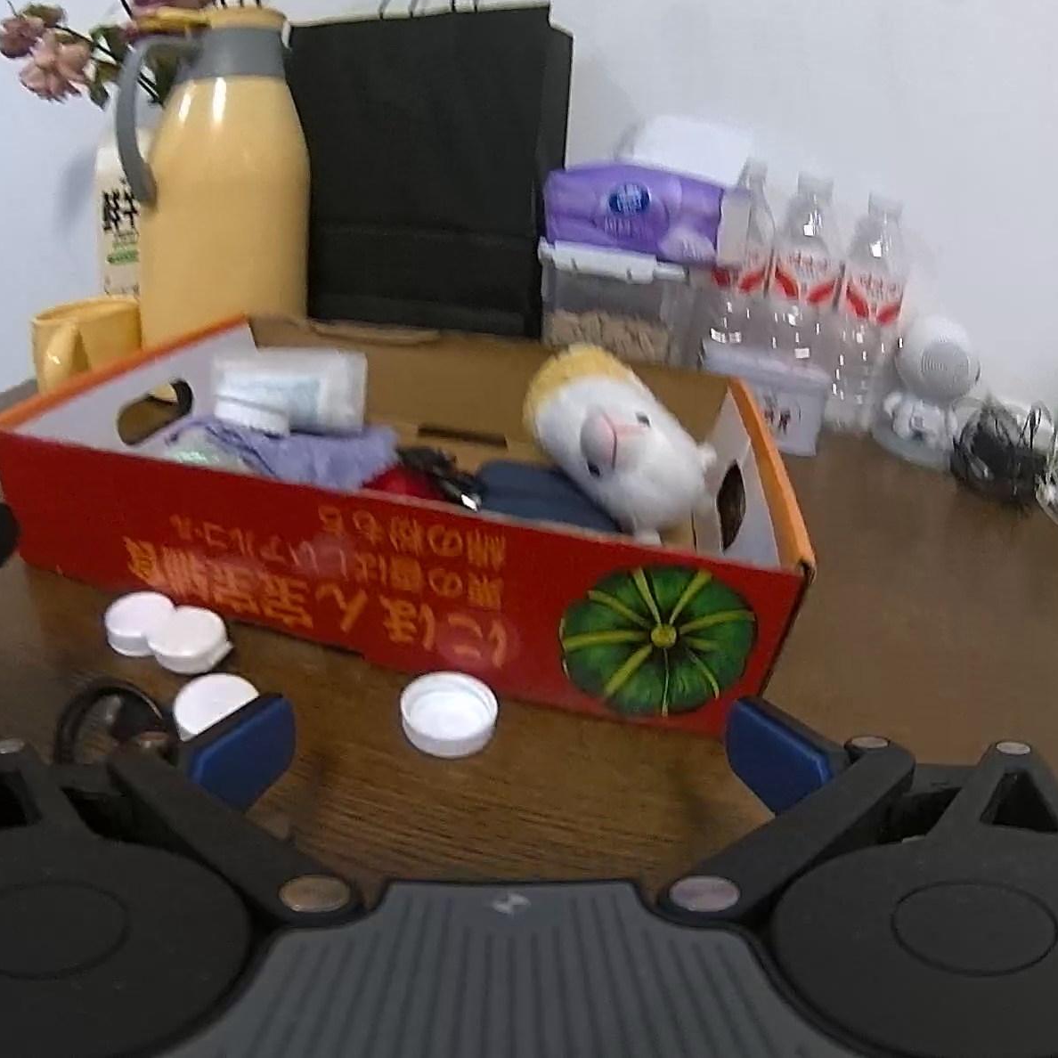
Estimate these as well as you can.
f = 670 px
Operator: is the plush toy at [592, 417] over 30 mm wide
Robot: yes
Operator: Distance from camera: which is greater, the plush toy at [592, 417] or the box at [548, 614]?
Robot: The plush toy is more distant.
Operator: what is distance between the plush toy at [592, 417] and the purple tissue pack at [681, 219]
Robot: Looks like 249 mm.
